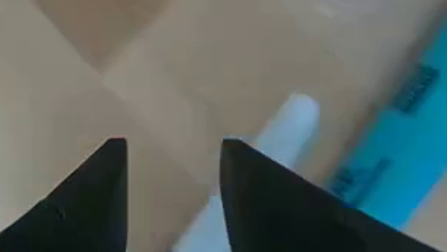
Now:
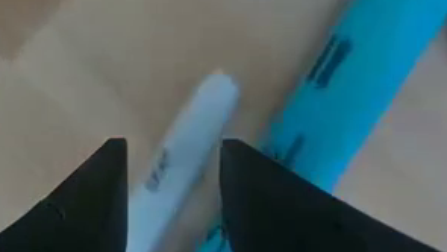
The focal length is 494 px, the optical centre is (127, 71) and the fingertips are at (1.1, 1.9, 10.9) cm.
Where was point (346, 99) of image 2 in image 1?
[429, 127]
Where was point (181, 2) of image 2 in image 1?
[268, 26]
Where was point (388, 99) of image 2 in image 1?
out of view
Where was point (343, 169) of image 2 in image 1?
[421, 198]
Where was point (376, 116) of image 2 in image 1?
out of view
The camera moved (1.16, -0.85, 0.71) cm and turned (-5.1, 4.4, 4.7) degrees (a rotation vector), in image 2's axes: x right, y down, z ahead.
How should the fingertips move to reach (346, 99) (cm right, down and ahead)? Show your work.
Match in image 1: (429, 127)
Lens distortion: small
With the camera's turn undone = (429, 127) rotated by (5.1, -4.4, -4.7) degrees = (380, 59)
Disparity in y = 59 - 99 = -40 px
Pixels from centre = 59 - 71 = -12 px
Depth = (focal length × move down - pixels from centre × move ahead) / disparity = (494 × (-0.85) - (-12) × 0.71) / (-40) = (-419.9 - (-8.52)) / (-40) = -411.38 / (-40) = 10.3 cm
Right of the camera = (x - centre x) × depth / focal length = (346 - 127) × 10.3 / 494 = 4.6 cm
Down from the camera = (y - centre y) × depth / focal length = (99 - 71) × 10.3 / 494 = 0.6 cm
From the fingertips = (right, down, depth) - fingertips = (4.6, 0.6, 10.3) - (1.1, 1.9, 10.9) = (3.5, -1.3, -0.6) cm
Would closing now pinch that exact spot? maybe
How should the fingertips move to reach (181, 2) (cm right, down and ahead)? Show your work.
Match in image 1: (268, 26)
Lens distortion: small
With the camera's turn undone = (268, 26) rotated by (5.1, -4.4, -4.7) degrees = (223, -27)
Disparity in x = 223 - 181 = 42 px
Pixels from centre = 223 - 127 = 96 px
Depth = (focal length × move right - pixels from centre × move ahead) / disparity = (494 × 1.16 - 96 × 0.71) / 42 = (573.04 - 68.16) / 42 = 504.88 / 42 = 12.0 cm
Right of the camera = (x - centre x) × depth / focal length = (181 - 127) × 12.0 / 494 = 1.3 cm
Down from the camera = (y - centre y) × depth / focal length = (2 - 71) × 12.0 / 494 = -1.7 cm
From the fingertips = (right, down, depth) - fingertips = (1.3, -1.7, 12.0) - (1.1, 1.9, 10.9) = (0.2, -3.6, 1.1) cm
Would closing now pinch that exact spot? no
